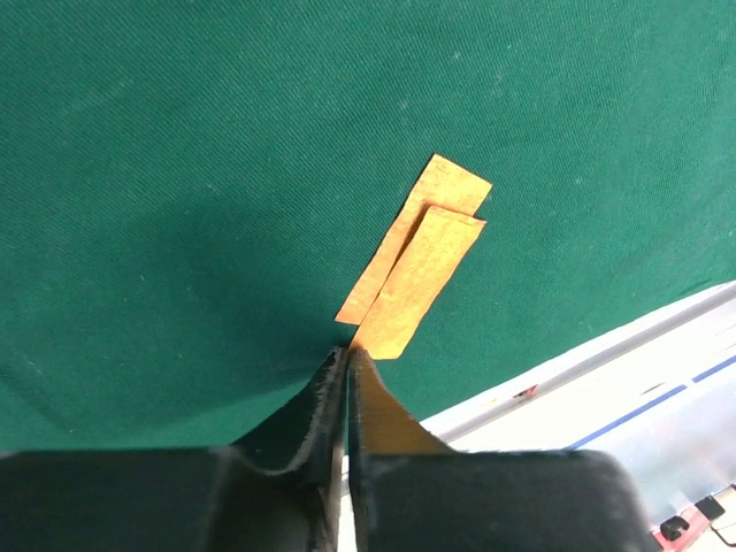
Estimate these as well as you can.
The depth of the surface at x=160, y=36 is 0.08 meters.
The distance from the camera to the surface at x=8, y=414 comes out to 0.11 meters.
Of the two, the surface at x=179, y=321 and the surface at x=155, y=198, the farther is the surface at x=179, y=321.
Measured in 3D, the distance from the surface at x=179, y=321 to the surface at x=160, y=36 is 0.07 meters.
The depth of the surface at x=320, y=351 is 0.14 meters.
